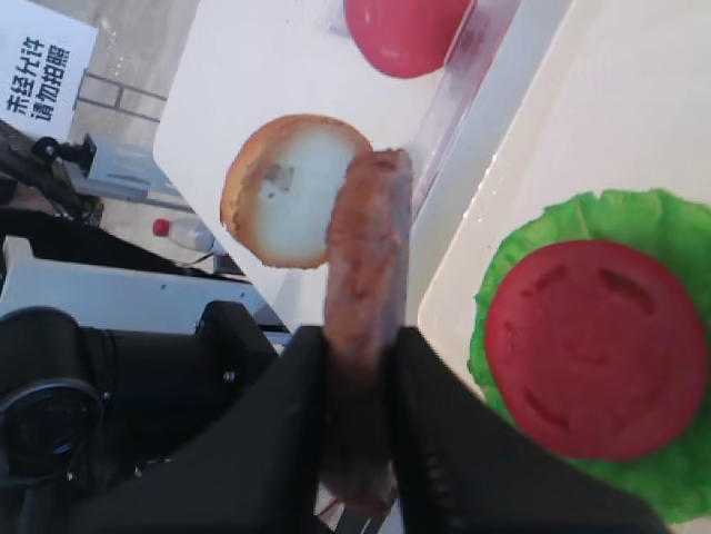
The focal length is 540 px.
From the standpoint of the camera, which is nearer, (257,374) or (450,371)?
(450,371)

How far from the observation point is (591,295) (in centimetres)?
20.1

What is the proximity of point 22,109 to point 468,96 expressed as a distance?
342.2 centimetres

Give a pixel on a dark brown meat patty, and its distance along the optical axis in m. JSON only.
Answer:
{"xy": [367, 250], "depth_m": 0.108}

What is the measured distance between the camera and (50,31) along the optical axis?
303.0cm

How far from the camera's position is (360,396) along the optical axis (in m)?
0.11

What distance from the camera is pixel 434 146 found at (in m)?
0.29

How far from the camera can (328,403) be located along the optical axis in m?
0.11

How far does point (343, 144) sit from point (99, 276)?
753 mm

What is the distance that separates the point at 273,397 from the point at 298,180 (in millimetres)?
218

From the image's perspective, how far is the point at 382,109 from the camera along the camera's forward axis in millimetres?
366

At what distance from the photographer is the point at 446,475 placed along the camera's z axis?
2.53 inches

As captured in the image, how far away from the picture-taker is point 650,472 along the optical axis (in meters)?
0.18

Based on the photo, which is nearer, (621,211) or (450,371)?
(450,371)

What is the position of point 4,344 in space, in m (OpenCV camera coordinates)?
(-0.223, 0.059, 0.344)

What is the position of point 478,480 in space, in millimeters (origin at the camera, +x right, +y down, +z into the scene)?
(14, 26, 63)

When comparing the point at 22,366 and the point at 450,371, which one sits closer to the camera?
the point at 450,371

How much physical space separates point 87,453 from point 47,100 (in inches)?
129.28
